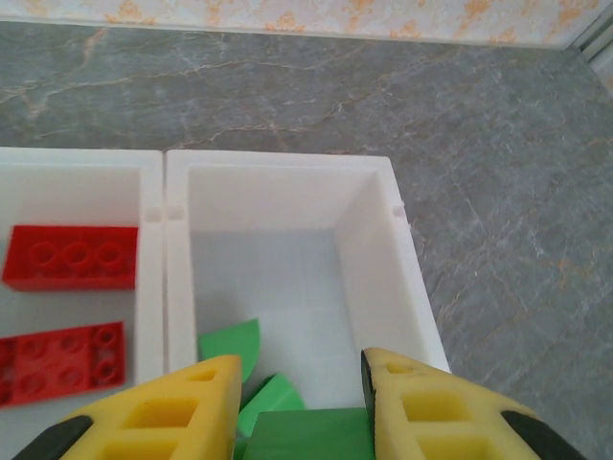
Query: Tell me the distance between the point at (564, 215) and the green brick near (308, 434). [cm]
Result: 35.9 centimetres.
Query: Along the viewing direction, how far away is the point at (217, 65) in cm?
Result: 31.6 centimetres.
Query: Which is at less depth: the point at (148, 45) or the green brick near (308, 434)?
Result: The green brick near (308, 434).
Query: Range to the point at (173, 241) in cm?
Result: 16.1 centimetres.
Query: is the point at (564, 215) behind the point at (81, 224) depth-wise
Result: Yep.
